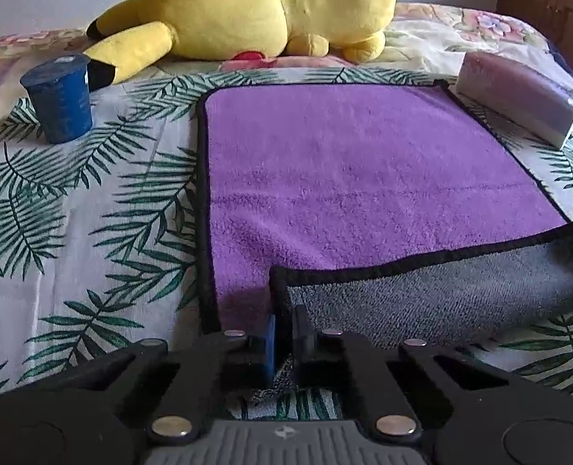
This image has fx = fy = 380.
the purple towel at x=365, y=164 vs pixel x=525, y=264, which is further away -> purple towel at x=365, y=164
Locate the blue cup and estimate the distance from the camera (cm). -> x=58, y=99, 26.7 cm
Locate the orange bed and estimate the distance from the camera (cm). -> No orange bed in this image.
